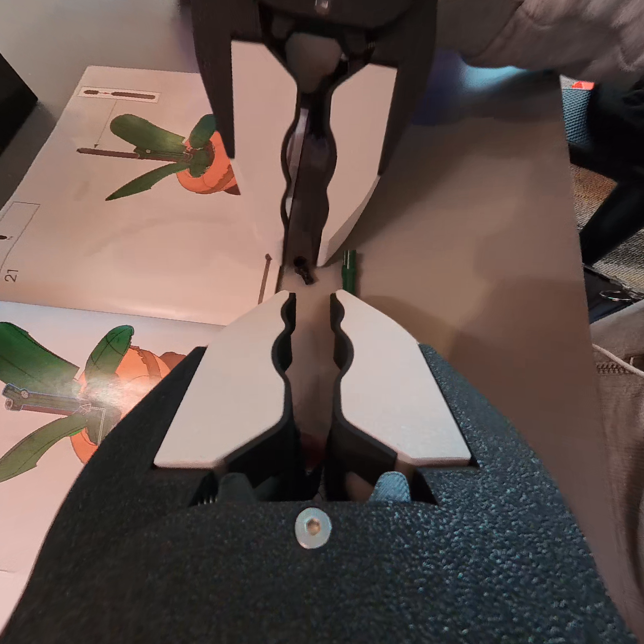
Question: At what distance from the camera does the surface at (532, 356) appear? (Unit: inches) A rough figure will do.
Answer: 6 in.

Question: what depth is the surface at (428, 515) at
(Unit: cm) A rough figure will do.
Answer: 5 cm.

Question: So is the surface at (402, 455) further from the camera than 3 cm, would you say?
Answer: Yes.

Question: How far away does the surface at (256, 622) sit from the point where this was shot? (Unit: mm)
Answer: 41 mm.

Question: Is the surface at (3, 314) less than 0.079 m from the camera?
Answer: No.

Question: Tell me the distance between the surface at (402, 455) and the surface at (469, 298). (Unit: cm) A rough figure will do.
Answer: 13 cm.

